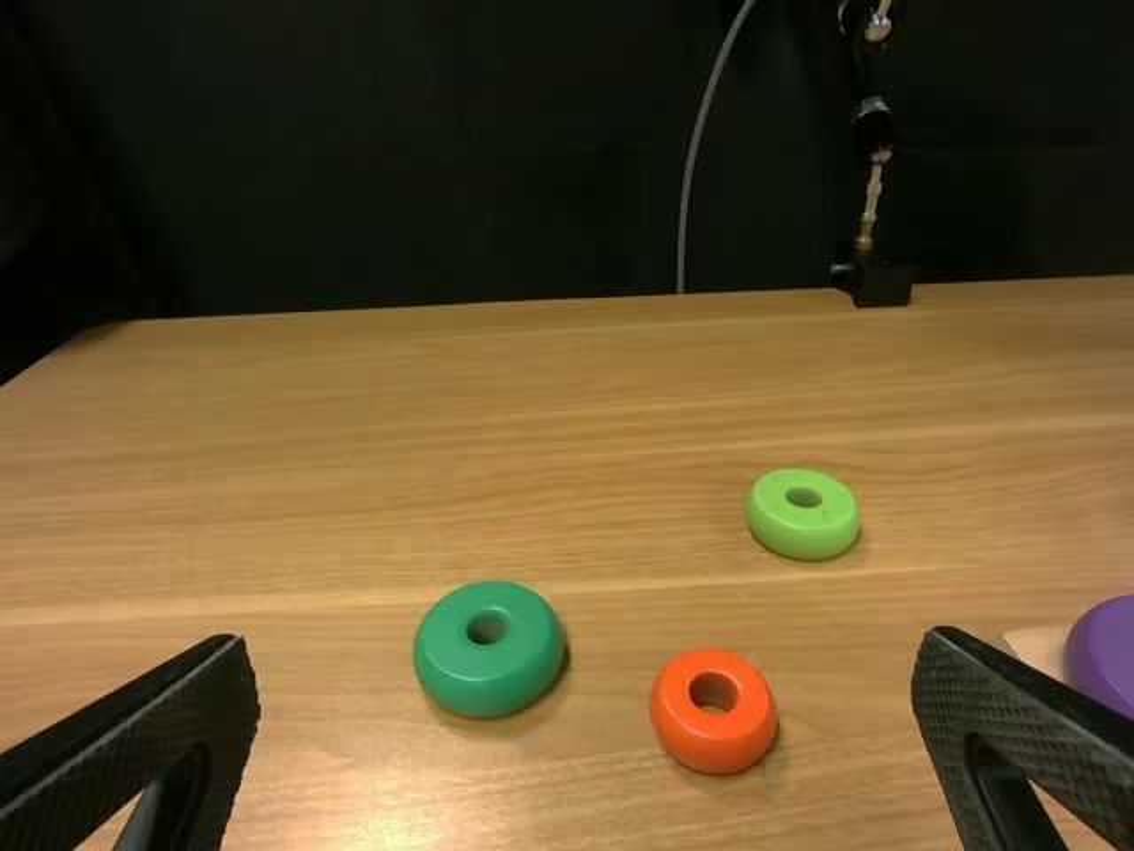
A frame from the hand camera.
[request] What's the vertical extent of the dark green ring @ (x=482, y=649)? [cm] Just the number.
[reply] 2.1
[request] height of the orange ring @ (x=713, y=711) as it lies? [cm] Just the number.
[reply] 2.0
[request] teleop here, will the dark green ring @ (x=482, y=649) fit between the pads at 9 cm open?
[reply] yep
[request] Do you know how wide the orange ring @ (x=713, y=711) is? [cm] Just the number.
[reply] 4.2
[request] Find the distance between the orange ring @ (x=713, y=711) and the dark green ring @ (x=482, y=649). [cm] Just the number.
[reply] 8.6
